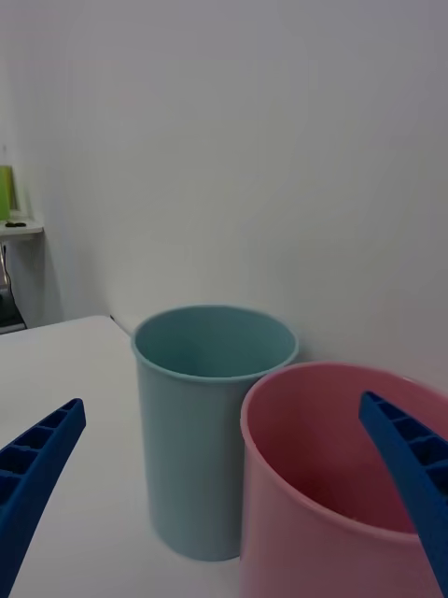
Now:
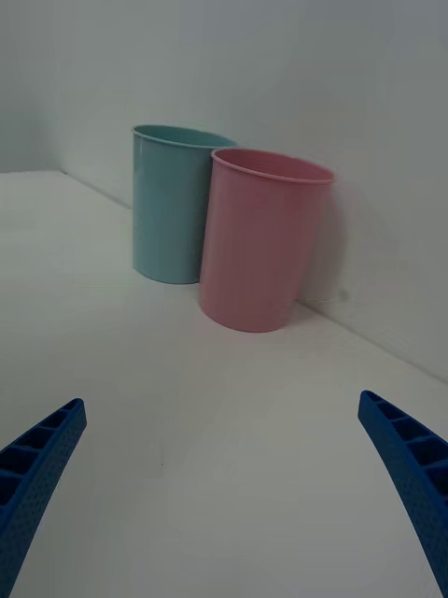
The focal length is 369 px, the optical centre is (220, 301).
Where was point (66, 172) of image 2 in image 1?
[112, 318]
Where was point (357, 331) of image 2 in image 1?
out of view
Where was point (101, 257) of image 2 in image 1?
[109, 489]
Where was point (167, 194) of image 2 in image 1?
[182, 445]
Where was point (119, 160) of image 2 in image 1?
hidden
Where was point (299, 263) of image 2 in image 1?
out of view
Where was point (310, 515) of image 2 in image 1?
out of view
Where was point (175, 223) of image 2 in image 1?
[199, 484]
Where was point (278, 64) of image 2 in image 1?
[358, 223]
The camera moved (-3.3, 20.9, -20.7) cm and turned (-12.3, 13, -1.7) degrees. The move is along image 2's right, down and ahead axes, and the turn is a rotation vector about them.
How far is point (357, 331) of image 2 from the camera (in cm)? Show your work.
Same point in image 1: out of view, so can't triangulate
Depth by eye: about 56.9 cm
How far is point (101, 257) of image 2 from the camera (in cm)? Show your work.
Same point in image 1: (109, 489)
Lens distortion: small
With the camera's turn undone = (109, 489) rotated by (12.3, -13, 1.7) degrees = (19, 406)
Disparity in y = 406 - 257 = 149 px
Pixels from centre = 406 - 301 = 105 px
Depth = (focal length * move down - pixels from centre * move ahead) / disparity = (369 * 20.9 - 105 * (-20.7)) / 149 = (7712.1 - (-2173.5)) / 149 = 9885.6 / 149 = 66.3 cm
